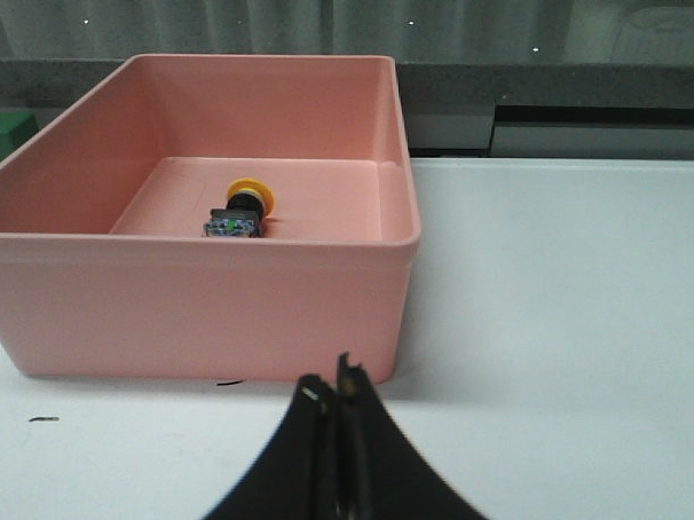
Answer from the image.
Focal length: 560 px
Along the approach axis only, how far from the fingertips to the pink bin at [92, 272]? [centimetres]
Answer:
16.1
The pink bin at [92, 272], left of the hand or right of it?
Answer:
left
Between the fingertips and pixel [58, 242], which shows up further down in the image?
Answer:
the fingertips
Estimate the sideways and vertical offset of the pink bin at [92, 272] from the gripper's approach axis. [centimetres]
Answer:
left by 11.8 and down by 3.2
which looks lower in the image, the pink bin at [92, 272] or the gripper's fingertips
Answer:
the gripper's fingertips
